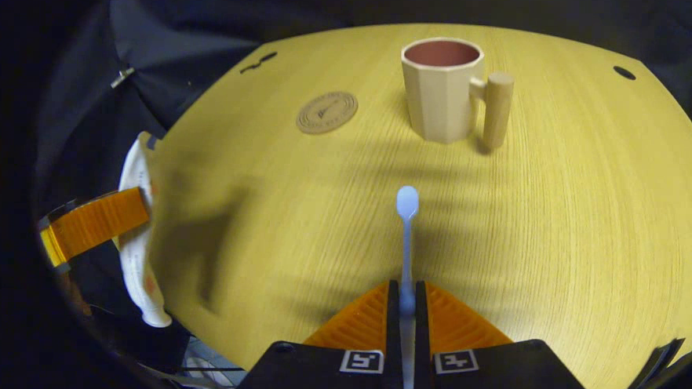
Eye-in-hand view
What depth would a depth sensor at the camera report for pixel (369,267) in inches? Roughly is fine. In camera coordinates, pixel (369,267) has a depth of 8in.
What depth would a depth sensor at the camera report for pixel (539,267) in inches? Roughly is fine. In camera coordinates, pixel (539,267) has a depth of 6in.
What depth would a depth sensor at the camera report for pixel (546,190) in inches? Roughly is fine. In camera coordinates, pixel (546,190) has a depth of 7in.
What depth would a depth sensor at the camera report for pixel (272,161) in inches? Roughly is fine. In camera coordinates, pixel (272,161) has a depth of 12in.
